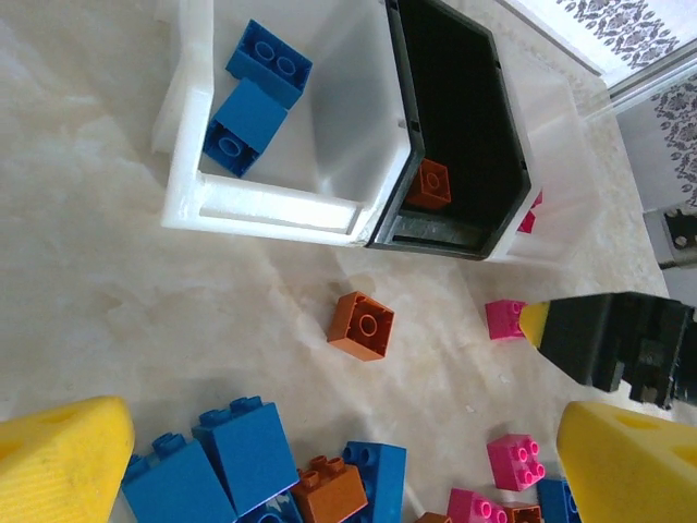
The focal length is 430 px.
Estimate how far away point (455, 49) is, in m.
0.344
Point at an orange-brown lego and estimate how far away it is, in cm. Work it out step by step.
Pixel: (330, 495)
Edges: (297, 503), (359, 475)
Size in the image = sqrt((359 - 297)**2 + (503 - 475)**2) = 68 px
Real size ~ 3.3 cm
Depth = focal length * real size / size in the image = 430 * 3.3 / 68 = 20.9 cm
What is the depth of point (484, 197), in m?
0.330
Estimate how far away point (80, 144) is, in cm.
21.4
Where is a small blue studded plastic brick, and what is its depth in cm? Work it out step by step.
Pixel: (243, 440)
Edges: (229, 410), (276, 495)
Size in the image = sqrt((276 - 229)**2 + (495 - 410)**2) = 97 px
Real size ~ 4.3 cm
Depth = focal length * real size / size in the image = 430 * 4.3 / 97 = 19.1 cm
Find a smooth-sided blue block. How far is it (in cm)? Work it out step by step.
Pixel: (263, 59)
Edges: (238, 45), (305, 85)
Size in the image = sqrt((305 - 238)**2 + (85 - 45)**2) = 78 px
Real size ~ 4.7 cm
Depth = focal length * real size / size in the image = 430 * 4.7 / 78 = 25.9 cm
